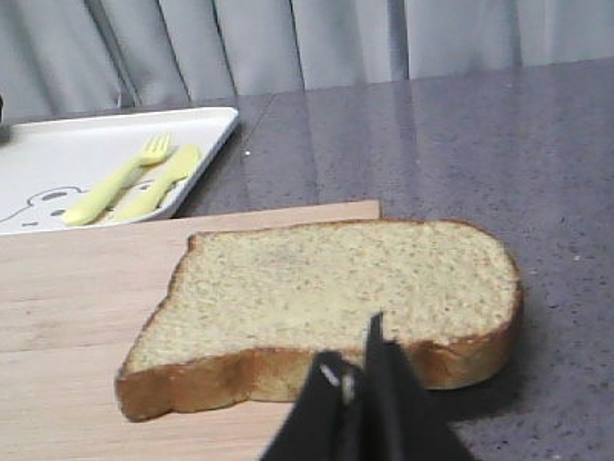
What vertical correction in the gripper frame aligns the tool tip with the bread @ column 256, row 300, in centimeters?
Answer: down: 6.8
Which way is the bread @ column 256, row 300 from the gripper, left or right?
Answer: left
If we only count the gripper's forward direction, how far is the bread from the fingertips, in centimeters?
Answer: 16.0
